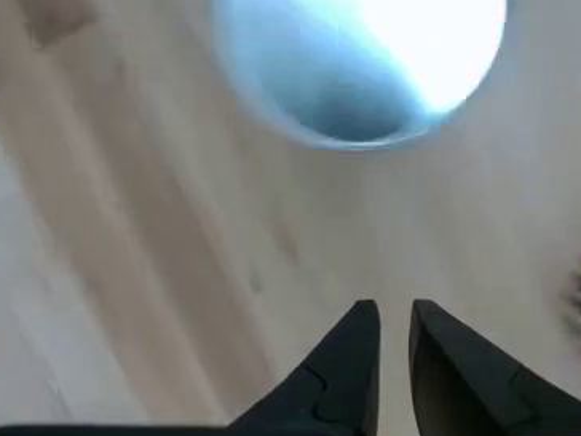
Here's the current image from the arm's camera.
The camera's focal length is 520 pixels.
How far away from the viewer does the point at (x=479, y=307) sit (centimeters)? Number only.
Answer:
25.0
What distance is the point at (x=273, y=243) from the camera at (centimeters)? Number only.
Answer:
27.7
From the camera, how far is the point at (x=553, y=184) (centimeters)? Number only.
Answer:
23.8
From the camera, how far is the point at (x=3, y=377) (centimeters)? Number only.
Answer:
31.8
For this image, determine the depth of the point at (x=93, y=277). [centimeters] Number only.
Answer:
29.7
